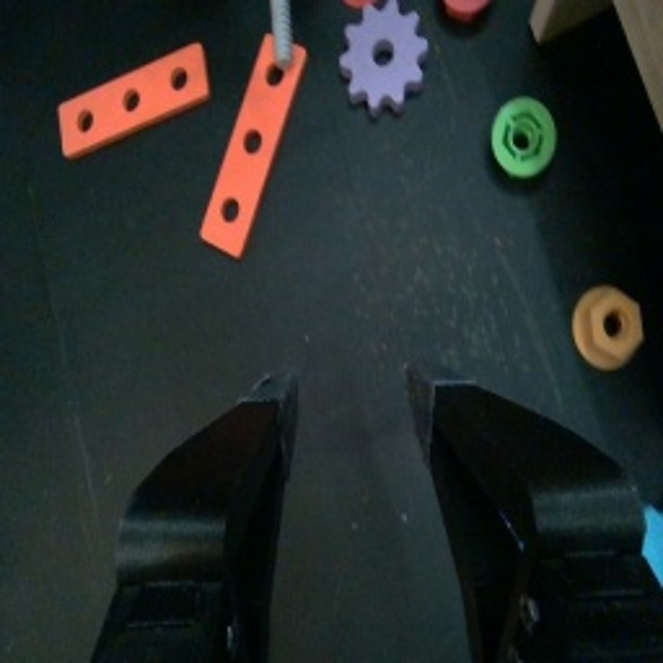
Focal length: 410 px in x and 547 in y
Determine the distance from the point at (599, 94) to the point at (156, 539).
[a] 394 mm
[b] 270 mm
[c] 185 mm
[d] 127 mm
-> b
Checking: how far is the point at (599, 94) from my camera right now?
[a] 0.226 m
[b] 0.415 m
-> a
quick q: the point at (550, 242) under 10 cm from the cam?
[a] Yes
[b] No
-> b
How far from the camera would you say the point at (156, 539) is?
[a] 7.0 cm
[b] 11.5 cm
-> a
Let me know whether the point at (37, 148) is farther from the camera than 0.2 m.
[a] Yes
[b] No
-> a
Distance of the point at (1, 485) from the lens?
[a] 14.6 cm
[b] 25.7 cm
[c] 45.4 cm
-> b
